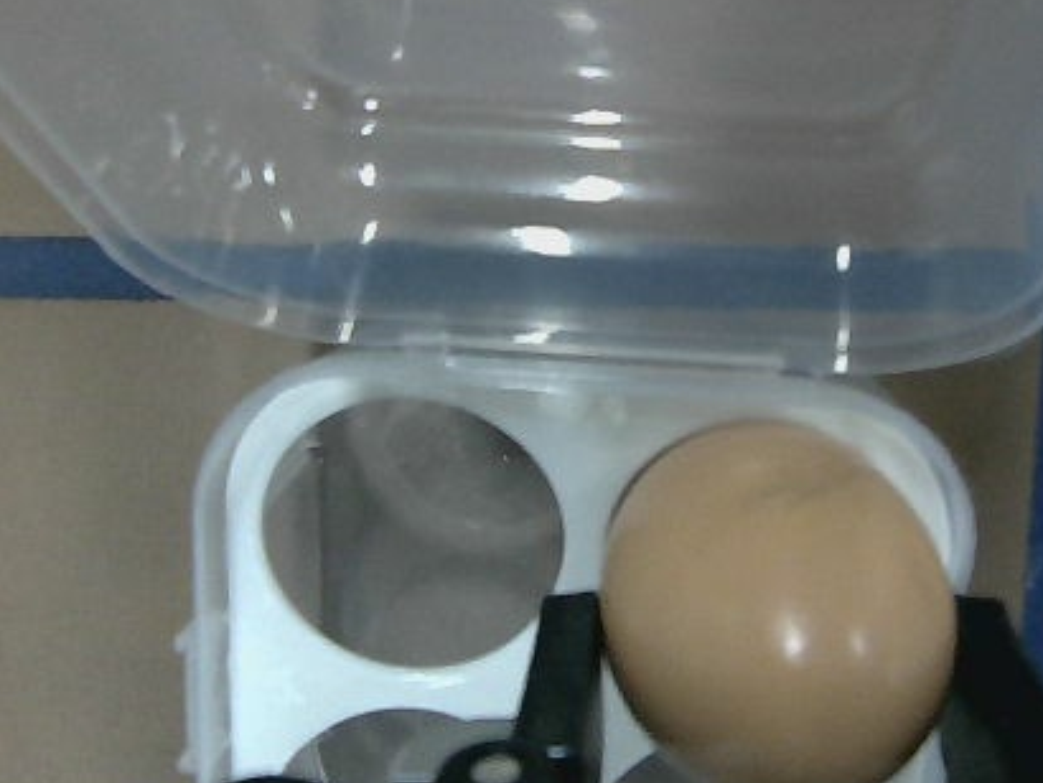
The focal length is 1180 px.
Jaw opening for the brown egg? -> Around 4.1 centimeters
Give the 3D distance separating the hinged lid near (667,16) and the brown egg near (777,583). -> Around 8.5 centimeters
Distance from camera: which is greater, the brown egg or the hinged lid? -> The hinged lid
